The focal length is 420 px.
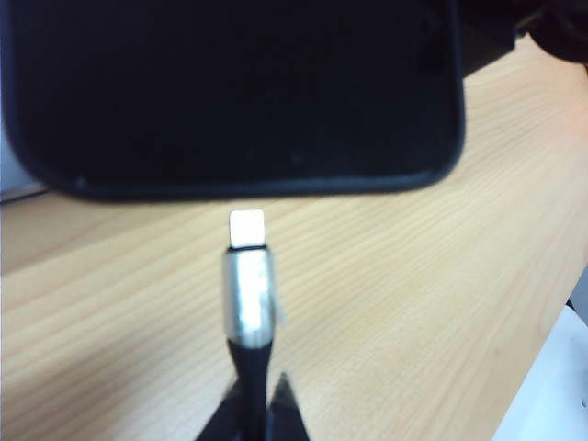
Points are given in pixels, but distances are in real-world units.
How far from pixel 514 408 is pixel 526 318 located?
7.1 cm

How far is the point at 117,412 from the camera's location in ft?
0.425

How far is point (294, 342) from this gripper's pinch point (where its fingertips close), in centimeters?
8.3

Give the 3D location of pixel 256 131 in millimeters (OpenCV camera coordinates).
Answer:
(-7, -14, 67)

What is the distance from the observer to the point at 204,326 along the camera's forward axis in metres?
0.155

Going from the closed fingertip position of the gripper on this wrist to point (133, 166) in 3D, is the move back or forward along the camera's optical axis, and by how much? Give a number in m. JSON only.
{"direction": "back", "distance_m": 0.033}

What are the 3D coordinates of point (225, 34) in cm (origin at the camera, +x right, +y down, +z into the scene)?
(-1.2, -3.0, 6.6)

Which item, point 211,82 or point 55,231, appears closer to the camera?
point 211,82

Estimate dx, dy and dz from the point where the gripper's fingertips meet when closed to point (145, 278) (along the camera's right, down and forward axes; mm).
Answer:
(-46, -18, 53)

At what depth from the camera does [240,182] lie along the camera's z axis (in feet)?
0.216

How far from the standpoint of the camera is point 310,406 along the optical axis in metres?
0.172

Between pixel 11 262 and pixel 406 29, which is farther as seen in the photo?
pixel 11 262

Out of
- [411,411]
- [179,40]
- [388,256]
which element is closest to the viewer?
[179,40]

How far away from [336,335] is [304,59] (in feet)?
0.480

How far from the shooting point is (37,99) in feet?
0.192

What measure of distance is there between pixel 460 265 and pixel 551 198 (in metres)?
0.198

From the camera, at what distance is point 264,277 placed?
0.082 m

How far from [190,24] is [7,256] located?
10.2cm

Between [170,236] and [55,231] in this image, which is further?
[170,236]

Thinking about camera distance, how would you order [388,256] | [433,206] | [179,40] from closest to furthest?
[179,40] < [388,256] < [433,206]

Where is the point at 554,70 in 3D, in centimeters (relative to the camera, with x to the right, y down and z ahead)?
(33.8, -20.2, 56.0)

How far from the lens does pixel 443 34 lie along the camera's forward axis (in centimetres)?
7.8

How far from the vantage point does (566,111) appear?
1.745 feet

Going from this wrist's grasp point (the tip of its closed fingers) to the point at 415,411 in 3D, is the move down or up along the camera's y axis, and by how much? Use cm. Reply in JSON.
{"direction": "down", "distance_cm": 5.5}

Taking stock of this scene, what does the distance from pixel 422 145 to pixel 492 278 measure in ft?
0.817

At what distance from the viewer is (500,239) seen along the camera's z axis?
1.038 feet

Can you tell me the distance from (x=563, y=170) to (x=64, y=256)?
484 millimetres
